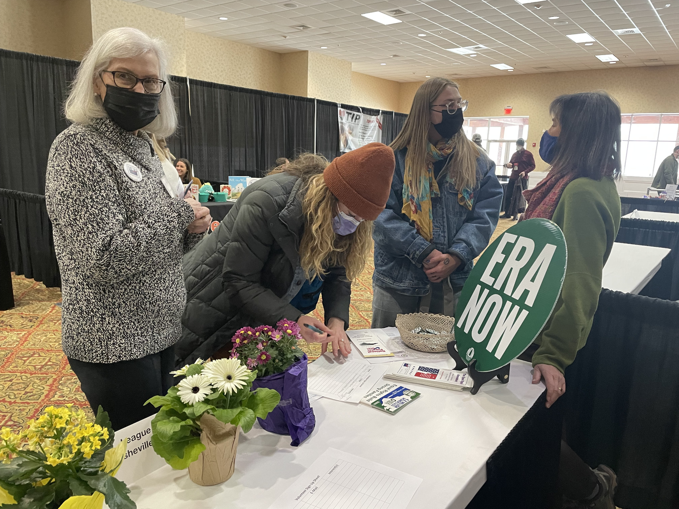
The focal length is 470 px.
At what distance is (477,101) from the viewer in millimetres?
14930

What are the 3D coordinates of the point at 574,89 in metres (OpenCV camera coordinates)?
(6.61, -4.64, 13.34)

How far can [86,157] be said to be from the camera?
1.05 meters

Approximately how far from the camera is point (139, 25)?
25.5 ft

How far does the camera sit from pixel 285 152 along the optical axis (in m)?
10.0

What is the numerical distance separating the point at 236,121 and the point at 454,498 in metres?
8.70

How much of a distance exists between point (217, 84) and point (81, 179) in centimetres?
783

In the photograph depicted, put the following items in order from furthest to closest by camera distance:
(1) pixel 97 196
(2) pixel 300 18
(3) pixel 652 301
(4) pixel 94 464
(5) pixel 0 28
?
(2) pixel 300 18, (5) pixel 0 28, (3) pixel 652 301, (1) pixel 97 196, (4) pixel 94 464

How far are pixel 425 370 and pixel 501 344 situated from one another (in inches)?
10.2

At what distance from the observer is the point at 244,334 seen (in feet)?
3.24

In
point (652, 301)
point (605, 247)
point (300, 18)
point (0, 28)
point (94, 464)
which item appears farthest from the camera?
point (300, 18)

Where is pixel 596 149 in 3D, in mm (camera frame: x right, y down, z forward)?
(750, -305, 1380)

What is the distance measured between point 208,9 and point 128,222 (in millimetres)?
8180

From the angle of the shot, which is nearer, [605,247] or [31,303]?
[605,247]

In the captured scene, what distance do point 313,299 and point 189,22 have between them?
906cm

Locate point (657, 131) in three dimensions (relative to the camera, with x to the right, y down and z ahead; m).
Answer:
(8.68, -3.36, 12.95)

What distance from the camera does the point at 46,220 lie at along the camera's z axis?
425cm

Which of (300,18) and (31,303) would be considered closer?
(31,303)

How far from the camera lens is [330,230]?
1.29m

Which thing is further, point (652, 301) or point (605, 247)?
point (652, 301)

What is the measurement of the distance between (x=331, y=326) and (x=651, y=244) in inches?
131

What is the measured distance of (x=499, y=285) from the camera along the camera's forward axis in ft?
4.02

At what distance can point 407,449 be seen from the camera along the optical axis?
3.24ft
